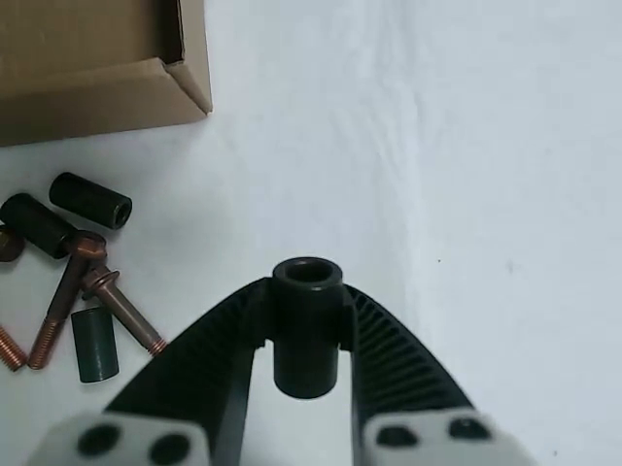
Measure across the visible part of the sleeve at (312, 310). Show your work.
Real span ≈ 4.4 cm
Endpoints: (310, 398), (314, 257)
Span in pixels = sqrt((314 - 310)^2 + (398 - 257)^2) = 141 px
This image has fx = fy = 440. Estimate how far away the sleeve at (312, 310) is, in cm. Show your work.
Depth = focal length * real span / span in pixels = 440 * 4.4 / 141 = 13.7 cm
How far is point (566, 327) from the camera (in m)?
0.219
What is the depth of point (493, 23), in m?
0.219
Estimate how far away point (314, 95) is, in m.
0.220
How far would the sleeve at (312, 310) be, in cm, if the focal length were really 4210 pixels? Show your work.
Depth = focal length * real span / span in pixels = 4210 * 4.4 / 141 = 131.4 cm
